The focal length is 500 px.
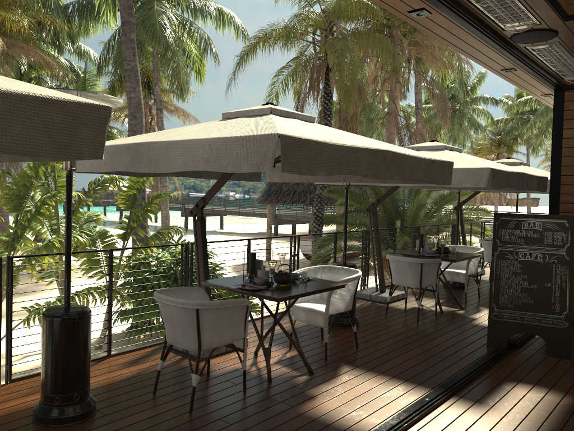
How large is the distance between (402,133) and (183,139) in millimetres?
13708

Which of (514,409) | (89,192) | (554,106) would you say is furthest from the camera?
(89,192)

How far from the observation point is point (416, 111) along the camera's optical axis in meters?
21.5

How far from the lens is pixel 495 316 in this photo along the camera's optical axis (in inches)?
205

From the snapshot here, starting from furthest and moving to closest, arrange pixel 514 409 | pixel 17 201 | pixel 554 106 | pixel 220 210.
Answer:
pixel 220 210
pixel 17 201
pixel 554 106
pixel 514 409

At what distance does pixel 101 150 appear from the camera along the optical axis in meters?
1.93

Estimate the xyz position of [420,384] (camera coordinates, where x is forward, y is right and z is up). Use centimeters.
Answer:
(411, 110, -147)

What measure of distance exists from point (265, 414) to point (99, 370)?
1.62 metres

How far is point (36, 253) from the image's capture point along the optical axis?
770 cm

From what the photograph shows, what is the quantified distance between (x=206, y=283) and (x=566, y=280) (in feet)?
11.8

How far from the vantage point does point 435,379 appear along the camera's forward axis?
13.8 ft

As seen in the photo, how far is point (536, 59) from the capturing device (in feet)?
16.7

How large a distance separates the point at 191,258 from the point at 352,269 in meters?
1.67

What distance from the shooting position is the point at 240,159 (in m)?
2.90

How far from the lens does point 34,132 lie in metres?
1.74

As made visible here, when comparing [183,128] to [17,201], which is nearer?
[183,128]

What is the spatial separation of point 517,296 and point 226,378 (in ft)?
10.2

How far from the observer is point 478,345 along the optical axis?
17.1 ft

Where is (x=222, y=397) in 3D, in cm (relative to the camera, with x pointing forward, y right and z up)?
(372, -49, -143)

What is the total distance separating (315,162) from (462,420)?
82.8 inches

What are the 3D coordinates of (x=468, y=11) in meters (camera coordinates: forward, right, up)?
(3.82, 1.40, 1.49)

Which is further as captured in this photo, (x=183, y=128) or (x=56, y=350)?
(x=183, y=128)

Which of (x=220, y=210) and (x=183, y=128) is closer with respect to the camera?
(x=183, y=128)
